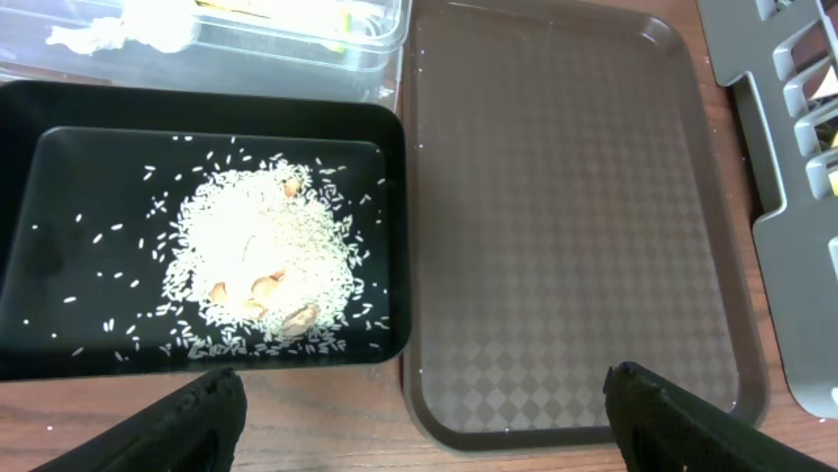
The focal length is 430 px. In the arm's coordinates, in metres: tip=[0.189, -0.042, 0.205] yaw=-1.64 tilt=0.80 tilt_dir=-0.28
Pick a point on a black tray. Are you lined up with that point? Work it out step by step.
Black tray: at (85, 133)
Where the gripper would land if it went straight down: (355, 380)
Gap right in the image ≈ -0.206 m
Gap up in the image ≈ 0.168 m
Image right, in the arm's axes = (cos(yaw), sin(yaw)) = (cos(-1.64), sin(-1.64)) = (-0.069, -0.998)
Image up, in the arm's axes = (-sin(yaw), cos(yaw)) = (0.998, -0.069)
Move = gap right × image right + gap up × image up = -0.206 × (-0.069, -0.998) + 0.168 × (0.998, -0.069) = (0.182, 0.194) m
New position = tip + move = (0.189, -0.042) + (0.182, 0.194) = (0.371, 0.152) m
Length of the move = √(0.182² + 0.194²) = 0.266 m
Lined up (within 0.02 m)? 0.266 ≥ 0.02, so no
